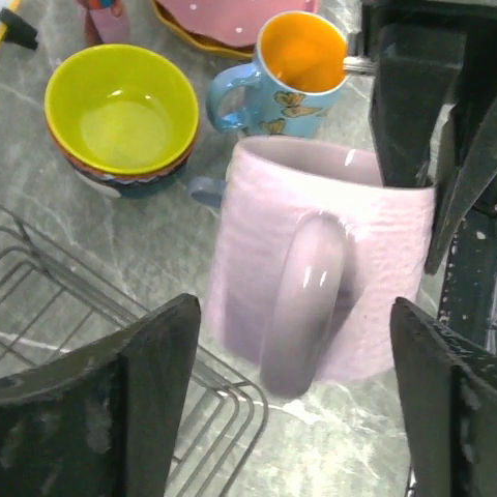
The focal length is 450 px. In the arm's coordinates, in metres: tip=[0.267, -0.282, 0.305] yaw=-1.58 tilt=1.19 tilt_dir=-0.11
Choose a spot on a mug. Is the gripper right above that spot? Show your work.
Mug: pixel (323, 233)
Going straight down, the gripper lands at: (293, 303)
Gap right in the image ≈ 0.005 m
Gap up in the image ≈ 0.019 m
Image right, in the arm's axes = (cos(yaw), sin(yaw)) = (cos(-1.58), sin(-1.58)) = (-0.009, -1.000)
Image up, in the arm's axes = (-sin(yaw), cos(yaw)) = (1.000, -0.009)
Move = gap right * image right + gap up * image up = 0.005 * (-0.009, -1.000) + 0.019 * (1.000, -0.009) = (0.019, -0.005) m
Target = tip + move = (0.267, -0.282) + (0.019, -0.005) = (0.286, -0.287) m
Distance to move = sqrt(0.019^2 + (-0.005)^2) = 0.01965 m
Lined up (within 0.02 m)? 0.01965 < 0.02, so yes
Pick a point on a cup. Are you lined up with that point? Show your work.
Cup: pixel (278, 97)
Going straight down, the gripper lands at: (293, 303)
Gap right in the image ≈ 0.022 m (measured parallel to the ground, though from here the point appears left of the landing spot)
Gap up in the image ≈ 0.212 m
Image right, in the arm's axes = (cos(yaw), sin(yaw)) = (cos(-1.58), sin(-1.58)) = (-0.009, -1.000)
Image up, in the arm's axes = (-sin(yaw), cos(yaw)) = (1.000, -0.009)
Move = gap right * image right + gap up * image up = 0.022 * (-0.009, -1.000) + 0.212 * (1.000, -0.009) = (0.212, -0.024) m
Target = tip + move = (0.267, -0.282) + (0.212, -0.024) = (0.479, -0.306) m
Distance to move = sqrt(0.212^2 + (-0.024)^2) = 0.213 m
Lined up (within 0.02 m)? 0.213 >= 0.02, so no
